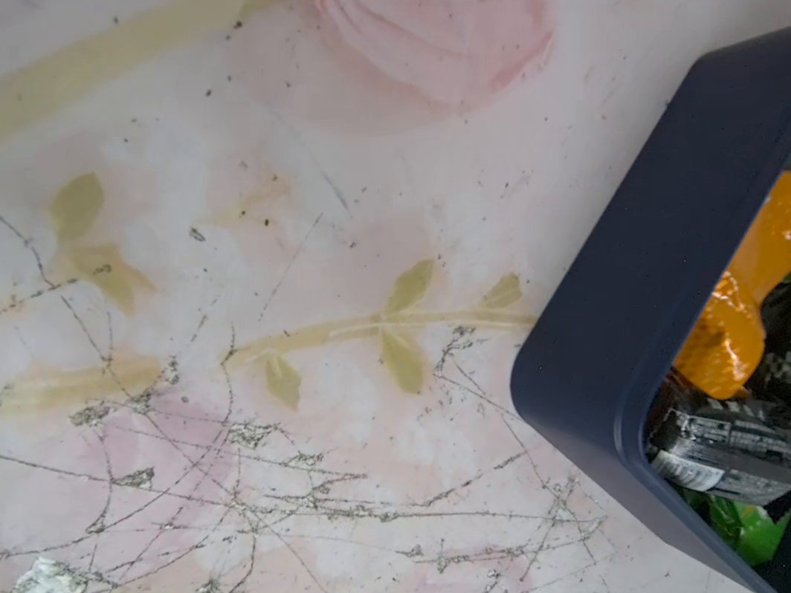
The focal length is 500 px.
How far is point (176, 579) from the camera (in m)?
0.179
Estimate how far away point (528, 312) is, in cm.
21.7
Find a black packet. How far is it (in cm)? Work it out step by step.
Position in the image: (743, 448)
Edges: (734, 499), (758, 400)
Apparent size = √((758 − 734)² + (499 − 400)²) = 102 px
Actual size ≈ 4.1 cm
Depth = focal length × actual size ÷ apparent size = 500 × 4.1 ÷ 102 = 20.1 cm
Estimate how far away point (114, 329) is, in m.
0.155
